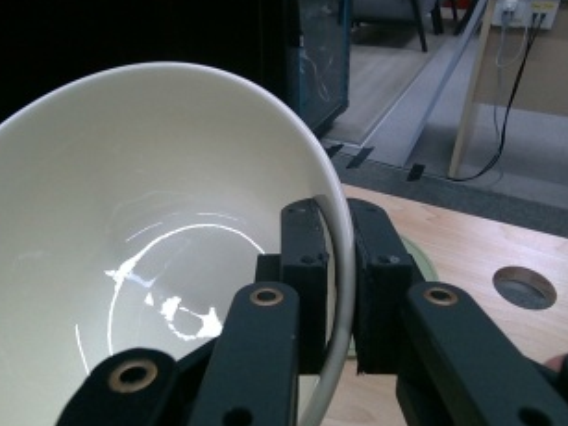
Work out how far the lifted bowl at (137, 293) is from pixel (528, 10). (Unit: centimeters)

The distance is about 143.0 cm.

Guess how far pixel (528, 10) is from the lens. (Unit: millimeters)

1173 mm, roughly.

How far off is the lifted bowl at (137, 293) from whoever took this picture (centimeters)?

18.0 cm or so.

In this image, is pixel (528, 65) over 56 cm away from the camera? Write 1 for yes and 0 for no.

1

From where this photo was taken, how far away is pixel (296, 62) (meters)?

Its depth is about 1.526 m.

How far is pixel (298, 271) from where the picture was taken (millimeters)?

Roughly 75 mm from the viewpoint.

